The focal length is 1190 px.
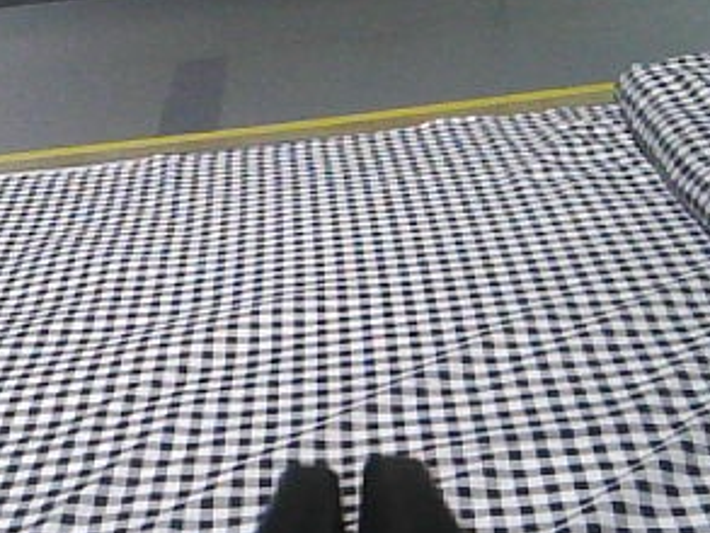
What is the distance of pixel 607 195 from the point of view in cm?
127.6

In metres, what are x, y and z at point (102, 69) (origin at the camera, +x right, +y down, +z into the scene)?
(-0.807, -0.634, 3.832)

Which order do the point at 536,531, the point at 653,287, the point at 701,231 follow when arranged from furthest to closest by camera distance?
the point at 701,231 → the point at 653,287 → the point at 536,531

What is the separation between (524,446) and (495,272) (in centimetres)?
28.6

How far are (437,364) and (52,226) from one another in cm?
57.8

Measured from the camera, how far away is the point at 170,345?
1095mm

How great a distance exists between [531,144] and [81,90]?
2479 millimetres

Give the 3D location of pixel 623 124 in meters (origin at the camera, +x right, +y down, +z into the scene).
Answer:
(0.325, -0.171, 1.441)

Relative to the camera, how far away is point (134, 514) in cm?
87.2

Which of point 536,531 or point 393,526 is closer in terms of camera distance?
point 393,526

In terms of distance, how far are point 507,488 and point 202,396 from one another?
29.1 centimetres

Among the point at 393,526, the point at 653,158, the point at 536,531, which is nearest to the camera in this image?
the point at 393,526

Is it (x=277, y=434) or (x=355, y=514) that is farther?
(x=277, y=434)

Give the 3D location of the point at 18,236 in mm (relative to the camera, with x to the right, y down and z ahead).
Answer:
(-386, -35, 1374)

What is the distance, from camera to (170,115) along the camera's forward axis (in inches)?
130.96

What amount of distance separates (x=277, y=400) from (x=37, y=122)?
8.629 ft

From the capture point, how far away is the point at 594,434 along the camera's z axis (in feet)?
2.916

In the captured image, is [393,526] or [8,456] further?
[8,456]

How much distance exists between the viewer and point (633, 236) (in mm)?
1178

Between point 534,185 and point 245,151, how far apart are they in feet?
1.322

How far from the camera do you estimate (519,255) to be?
3.835ft

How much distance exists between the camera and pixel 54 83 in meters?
3.762

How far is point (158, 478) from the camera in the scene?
35.79 inches
